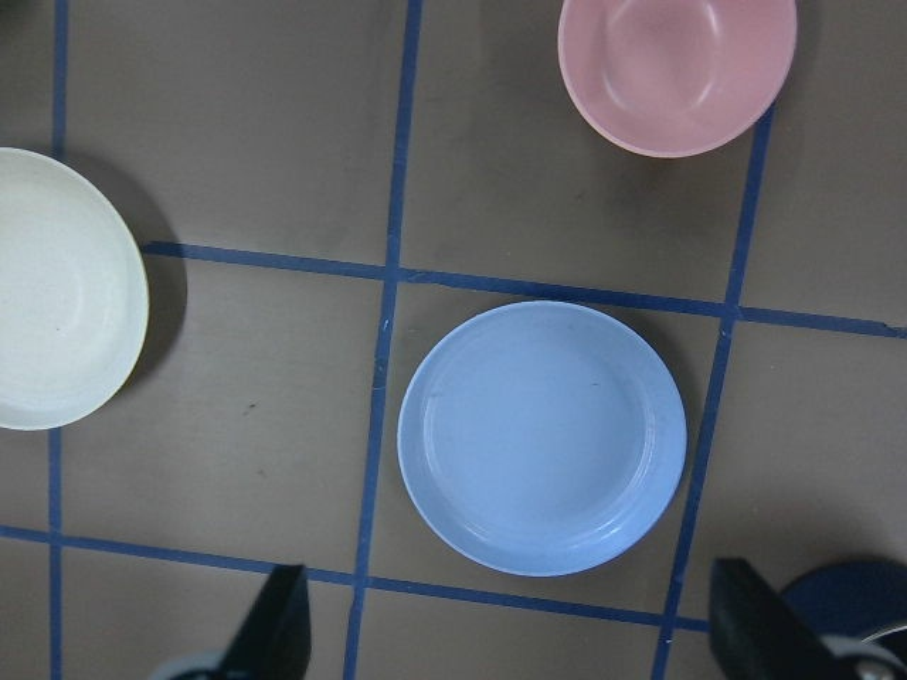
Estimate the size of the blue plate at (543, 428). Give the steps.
True span ≈ 19.9 cm
Edges: (398, 439), (685, 439)
Span in pixels = 685 - 398 = 287 px
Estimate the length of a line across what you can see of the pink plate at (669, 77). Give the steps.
True span ≈ 12.6 cm
Edges: (564, 78), (784, 78)
Span in pixels = 784 - 564 = 220 px
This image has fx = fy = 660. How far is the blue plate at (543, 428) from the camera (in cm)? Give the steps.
Distance from the camera = focal length × true span / span in pixels = 660 × 19.9 / 287 = 45.8 cm
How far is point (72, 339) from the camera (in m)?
0.48
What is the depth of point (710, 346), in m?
0.46
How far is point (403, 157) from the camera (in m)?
0.45
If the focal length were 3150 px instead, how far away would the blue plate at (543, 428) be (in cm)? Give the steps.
Distance from the camera = focal length × true span / span in pixels = 3150 × 19.9 / 287 = 218.4 cm
